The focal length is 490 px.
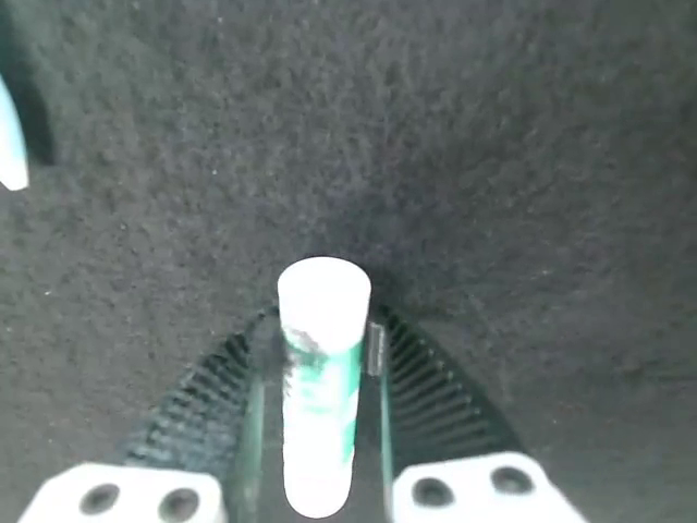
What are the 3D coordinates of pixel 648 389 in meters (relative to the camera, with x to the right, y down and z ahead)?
(0.079, 0.034, 0.128)

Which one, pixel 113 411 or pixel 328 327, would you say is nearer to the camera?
pixel 328 327

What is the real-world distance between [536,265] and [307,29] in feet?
0.23

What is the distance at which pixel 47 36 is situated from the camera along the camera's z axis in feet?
0.32

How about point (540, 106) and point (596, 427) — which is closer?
point (540, 106)

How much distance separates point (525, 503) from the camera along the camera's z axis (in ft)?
0.24

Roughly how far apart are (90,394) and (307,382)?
8.7 cm

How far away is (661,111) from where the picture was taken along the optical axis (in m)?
0.09

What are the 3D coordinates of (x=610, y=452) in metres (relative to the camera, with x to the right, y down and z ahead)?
(0.077, 0.056, 0.142)

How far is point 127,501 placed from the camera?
72mm

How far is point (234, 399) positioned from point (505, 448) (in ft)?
0.17

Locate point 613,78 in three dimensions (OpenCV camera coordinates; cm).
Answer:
(4.8, -3.1, 8.7)

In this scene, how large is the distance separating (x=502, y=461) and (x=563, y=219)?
52mm

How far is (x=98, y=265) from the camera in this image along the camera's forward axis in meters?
0.13

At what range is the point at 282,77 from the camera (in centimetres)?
9.7

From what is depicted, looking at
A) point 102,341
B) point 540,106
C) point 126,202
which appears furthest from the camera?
point 102,341

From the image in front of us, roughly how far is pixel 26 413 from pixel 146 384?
0.178ft

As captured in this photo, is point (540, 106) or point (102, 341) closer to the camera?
point (540, 106)

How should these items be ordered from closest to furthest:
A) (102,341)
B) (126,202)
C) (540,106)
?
1. (540,106)
2. (126,202)
3. (102,341)

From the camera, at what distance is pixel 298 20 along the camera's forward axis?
90 mm

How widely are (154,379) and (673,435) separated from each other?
15.0 centimetres

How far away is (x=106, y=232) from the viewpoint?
0.406ft

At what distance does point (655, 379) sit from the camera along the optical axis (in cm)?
12.7
